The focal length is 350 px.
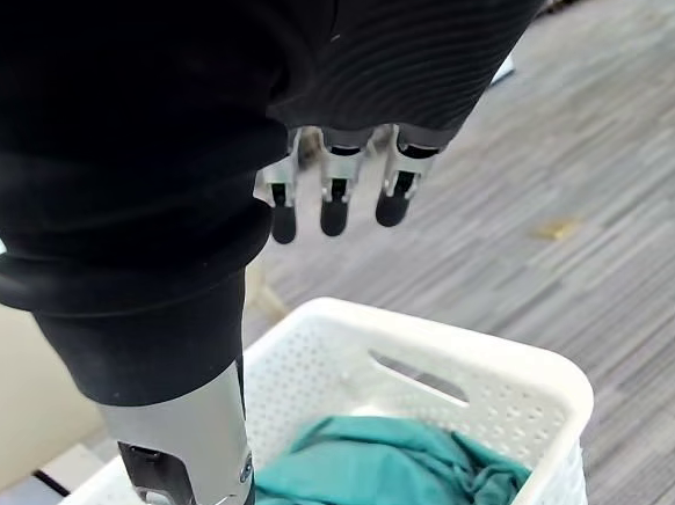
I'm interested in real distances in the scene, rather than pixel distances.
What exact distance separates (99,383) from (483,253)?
0.954 meters

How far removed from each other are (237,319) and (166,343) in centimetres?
1.6

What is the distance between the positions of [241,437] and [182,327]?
0.153 feet

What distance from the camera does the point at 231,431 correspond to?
0.093m

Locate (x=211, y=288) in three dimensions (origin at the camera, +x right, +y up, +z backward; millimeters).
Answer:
(-26, -7, -70)

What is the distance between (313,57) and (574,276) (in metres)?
0.839

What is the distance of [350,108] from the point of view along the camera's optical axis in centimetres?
8.9

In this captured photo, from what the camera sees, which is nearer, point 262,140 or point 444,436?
point 262,140

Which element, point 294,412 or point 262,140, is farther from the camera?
point 294,412

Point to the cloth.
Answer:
[375, 475]

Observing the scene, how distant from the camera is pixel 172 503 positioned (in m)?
0.093

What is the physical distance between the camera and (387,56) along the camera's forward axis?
0.244 feet

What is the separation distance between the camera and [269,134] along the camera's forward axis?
6.3 cm

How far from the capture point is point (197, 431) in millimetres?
87

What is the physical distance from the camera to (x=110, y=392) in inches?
2.97

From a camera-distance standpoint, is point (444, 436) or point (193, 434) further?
point (444, 436)

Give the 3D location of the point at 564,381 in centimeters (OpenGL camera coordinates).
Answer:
(14.7, -8.4, -22.7)

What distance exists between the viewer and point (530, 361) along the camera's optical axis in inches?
9.59
